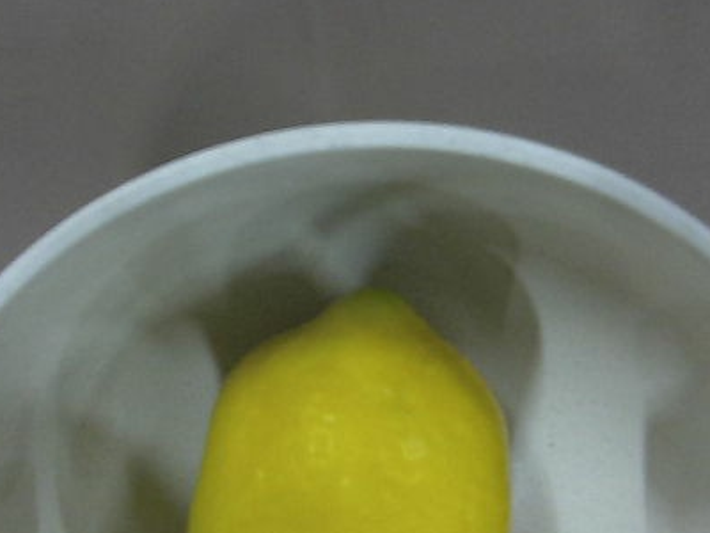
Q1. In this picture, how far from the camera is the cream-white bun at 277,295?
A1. not visible

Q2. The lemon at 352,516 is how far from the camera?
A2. approximately 13.1 centimetres

